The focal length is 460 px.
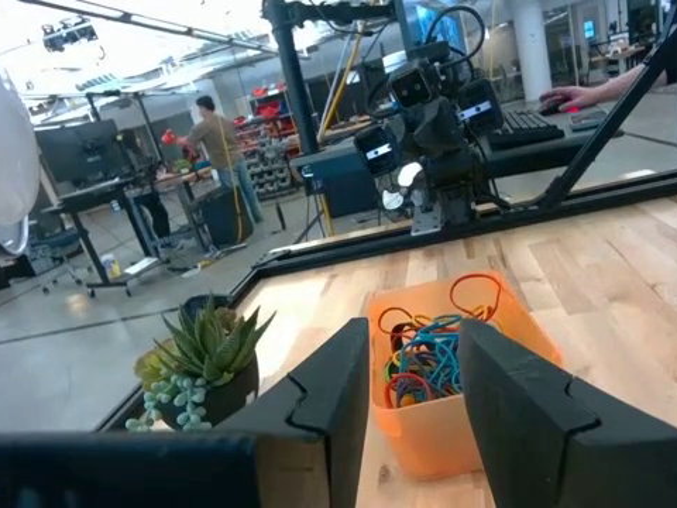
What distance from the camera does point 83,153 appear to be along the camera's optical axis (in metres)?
3.23

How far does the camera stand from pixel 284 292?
20.74 inches

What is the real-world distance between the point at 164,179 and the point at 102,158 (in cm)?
41.4

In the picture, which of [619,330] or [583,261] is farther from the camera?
[583,261]

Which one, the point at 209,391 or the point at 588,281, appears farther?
the point at 588,281

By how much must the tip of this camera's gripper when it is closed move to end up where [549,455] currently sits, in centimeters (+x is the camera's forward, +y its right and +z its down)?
(-4.7, 1.1, 0.8)

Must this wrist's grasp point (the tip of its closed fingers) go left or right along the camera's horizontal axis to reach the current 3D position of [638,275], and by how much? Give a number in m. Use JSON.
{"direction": "right", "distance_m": 0.226}

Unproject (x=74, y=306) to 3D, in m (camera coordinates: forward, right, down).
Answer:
(3.196, -1.772, 0.357)

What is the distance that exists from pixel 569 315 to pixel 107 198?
342.9 centimetres

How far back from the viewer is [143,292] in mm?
3035

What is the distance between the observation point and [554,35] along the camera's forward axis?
9.915ft

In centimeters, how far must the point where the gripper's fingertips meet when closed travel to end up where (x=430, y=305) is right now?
27.8

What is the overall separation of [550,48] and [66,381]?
137.70 inches

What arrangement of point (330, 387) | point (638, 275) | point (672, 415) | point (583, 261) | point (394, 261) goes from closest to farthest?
point (330, 387)
point (672, 415)
point (638, 275)
point (583, 261)
point (394, 261)

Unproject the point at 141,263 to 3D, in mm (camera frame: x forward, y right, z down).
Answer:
(3426, -1420, 67)

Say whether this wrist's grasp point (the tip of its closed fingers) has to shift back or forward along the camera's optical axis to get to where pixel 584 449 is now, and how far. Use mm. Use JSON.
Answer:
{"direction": "back", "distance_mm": 56}

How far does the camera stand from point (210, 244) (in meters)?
3.46

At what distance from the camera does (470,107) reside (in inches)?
20.31

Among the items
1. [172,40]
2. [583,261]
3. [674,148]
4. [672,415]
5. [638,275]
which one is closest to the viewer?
[672,415]

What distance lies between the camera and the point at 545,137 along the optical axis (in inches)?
27.41

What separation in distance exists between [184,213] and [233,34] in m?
1.40

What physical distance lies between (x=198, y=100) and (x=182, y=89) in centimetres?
19.9

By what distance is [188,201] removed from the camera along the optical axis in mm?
3434

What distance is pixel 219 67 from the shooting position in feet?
11.61

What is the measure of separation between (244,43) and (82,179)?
5.017ft

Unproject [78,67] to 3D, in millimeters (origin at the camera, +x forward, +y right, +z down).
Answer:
(3395, -1848, -1334)
